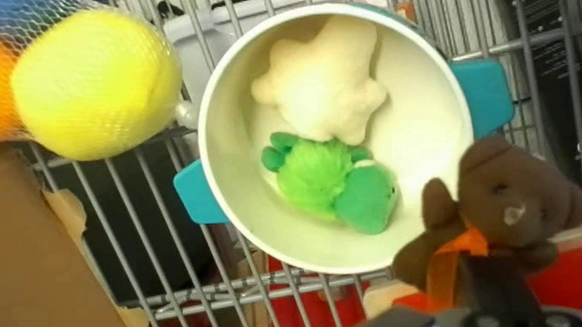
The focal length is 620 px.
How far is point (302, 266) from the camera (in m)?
0.30
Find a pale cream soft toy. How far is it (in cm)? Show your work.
Pixel: (322, 92)
Edges: (272, 46), (382, 103)
Apparent size = √((382 - 272)² + (103 - 46)²) = 124 px
Real size ≈ 6.0 cm
Distance = focal length × real size / apparent size = 620 × 6.0 / 124 = 30.0 cm
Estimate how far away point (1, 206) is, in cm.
34.3
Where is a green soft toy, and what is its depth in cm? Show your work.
Pixel: (334, 182)
Edges: (262, 152), (396, 203)
Apparent size = √((396 - 262)² + (203 - 152)²) = 143 px
Real size ≈ 7.4 cm
Distance = focal length × real size / apparent size = 620 × 7.4 / 143 = 32.1 cm
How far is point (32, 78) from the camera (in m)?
0.28
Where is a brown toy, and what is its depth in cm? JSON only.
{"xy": [521, 203], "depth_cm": 17.1}
